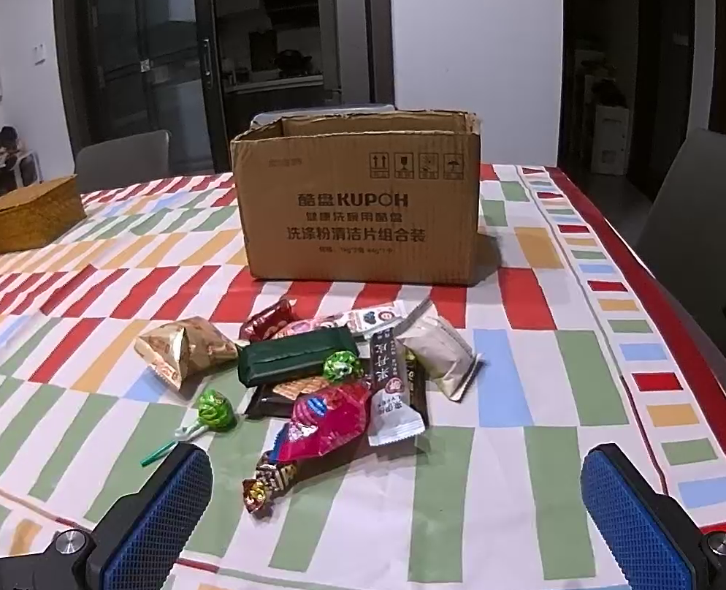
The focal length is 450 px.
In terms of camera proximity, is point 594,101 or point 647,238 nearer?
point 647,238

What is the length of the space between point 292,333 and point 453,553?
0.220m

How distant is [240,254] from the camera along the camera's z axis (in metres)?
0.539

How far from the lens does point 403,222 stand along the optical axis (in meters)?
0.405

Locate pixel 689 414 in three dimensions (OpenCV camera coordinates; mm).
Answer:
(232, 85, 252)

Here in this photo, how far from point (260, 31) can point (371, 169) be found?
12.607ft

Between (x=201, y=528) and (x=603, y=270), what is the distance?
1.462 feet

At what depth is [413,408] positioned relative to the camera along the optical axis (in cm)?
28.2

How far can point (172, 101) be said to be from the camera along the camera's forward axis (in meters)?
1.736

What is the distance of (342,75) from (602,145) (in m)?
2.492

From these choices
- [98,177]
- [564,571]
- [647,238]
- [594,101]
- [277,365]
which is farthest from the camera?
[594,101]

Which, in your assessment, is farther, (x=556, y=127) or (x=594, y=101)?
(x=594, y=101)

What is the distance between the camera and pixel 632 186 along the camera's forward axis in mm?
3051

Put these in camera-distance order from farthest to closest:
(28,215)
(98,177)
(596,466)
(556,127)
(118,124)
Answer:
(118,124)
(556,127)
(98,177)
(28,215)
(596,466)

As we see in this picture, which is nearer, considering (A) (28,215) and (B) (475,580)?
(B) (475,580)

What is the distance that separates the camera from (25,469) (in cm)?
25.3

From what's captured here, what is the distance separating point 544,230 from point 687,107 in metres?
2.601

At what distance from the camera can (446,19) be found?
1.306 m

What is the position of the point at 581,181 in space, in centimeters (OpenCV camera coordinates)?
(166.6, -88.9, 310.0)

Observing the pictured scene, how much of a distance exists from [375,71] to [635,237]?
175.7 cm

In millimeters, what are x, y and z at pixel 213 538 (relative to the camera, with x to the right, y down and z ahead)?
(-86, 133, 215)

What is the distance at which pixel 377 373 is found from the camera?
0.286 metres

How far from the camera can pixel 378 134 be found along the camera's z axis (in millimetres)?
366
